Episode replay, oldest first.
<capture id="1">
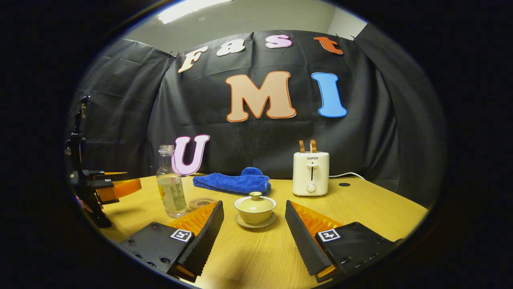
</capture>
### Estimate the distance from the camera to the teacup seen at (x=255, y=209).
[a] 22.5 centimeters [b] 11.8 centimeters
[a]

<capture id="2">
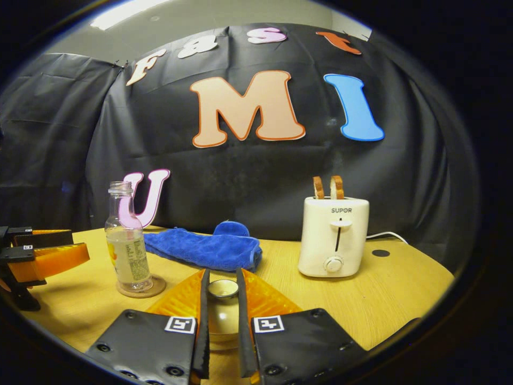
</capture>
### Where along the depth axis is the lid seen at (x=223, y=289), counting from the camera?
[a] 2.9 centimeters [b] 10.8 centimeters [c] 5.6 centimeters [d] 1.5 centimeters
[b]

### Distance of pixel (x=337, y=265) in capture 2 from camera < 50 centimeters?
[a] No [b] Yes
[b]

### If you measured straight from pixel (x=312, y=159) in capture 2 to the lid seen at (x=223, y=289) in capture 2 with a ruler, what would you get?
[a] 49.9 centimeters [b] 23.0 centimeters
[a]

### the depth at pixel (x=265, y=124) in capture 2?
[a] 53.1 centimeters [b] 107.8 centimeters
[a]

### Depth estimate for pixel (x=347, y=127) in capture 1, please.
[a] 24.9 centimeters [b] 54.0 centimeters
[b]

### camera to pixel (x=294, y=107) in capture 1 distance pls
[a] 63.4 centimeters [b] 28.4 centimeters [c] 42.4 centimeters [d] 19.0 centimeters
[a]

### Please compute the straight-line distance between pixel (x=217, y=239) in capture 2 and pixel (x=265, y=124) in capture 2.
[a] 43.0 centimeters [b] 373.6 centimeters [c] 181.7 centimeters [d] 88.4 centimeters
[a]

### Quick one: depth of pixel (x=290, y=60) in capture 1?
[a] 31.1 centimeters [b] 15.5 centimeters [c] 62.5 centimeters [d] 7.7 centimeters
[c]

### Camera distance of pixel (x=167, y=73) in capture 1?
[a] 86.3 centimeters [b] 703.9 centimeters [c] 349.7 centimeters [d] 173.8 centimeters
[a]

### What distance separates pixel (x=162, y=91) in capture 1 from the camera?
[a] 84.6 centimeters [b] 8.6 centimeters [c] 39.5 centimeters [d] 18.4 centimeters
[a]

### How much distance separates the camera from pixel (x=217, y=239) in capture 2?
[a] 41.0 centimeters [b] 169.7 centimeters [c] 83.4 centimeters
[a]

